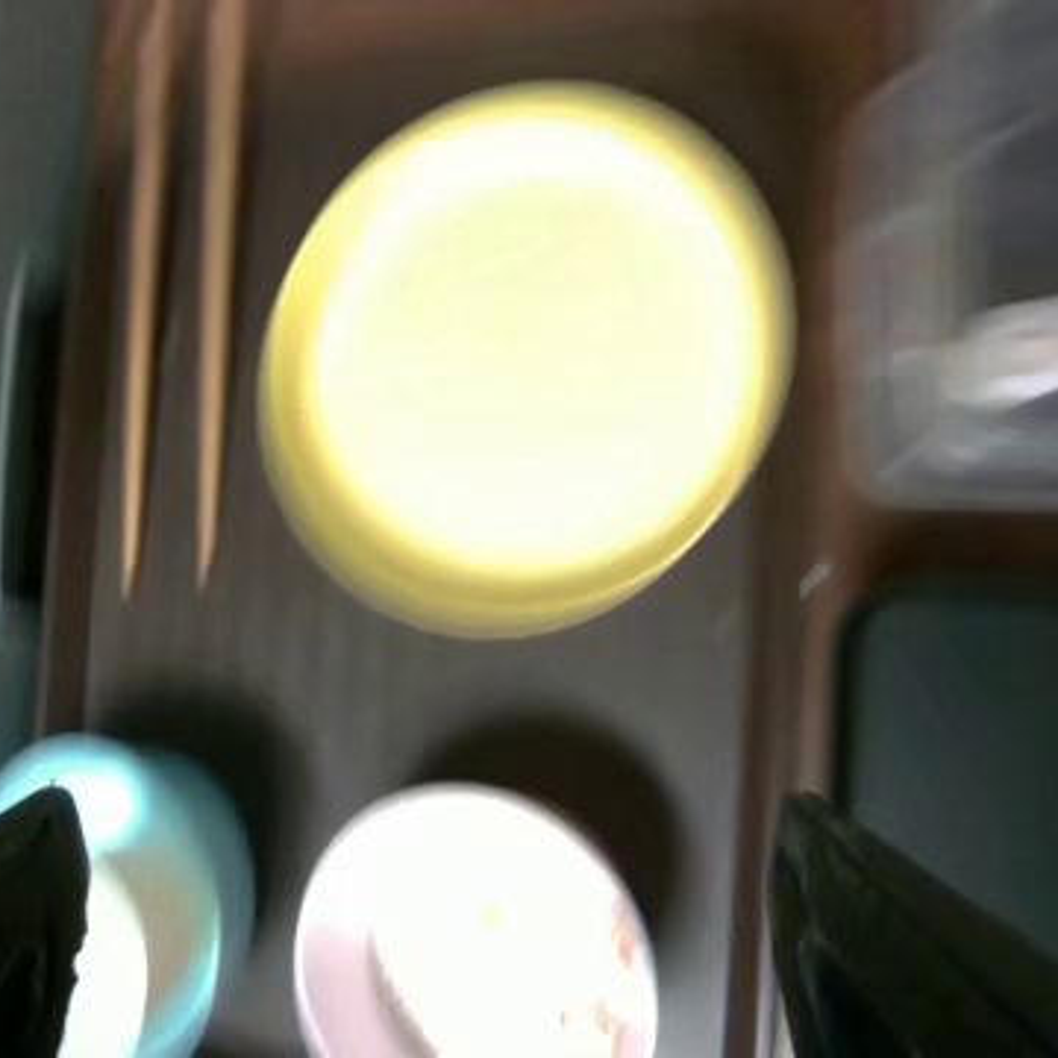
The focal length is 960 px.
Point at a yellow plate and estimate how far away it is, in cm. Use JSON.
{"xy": [524, 371], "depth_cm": 35.0}
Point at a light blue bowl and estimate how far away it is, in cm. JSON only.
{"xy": [151, 806], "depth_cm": 34.9}
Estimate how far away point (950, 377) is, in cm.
29.8
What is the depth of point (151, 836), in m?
0.343
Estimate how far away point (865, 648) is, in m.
0.307
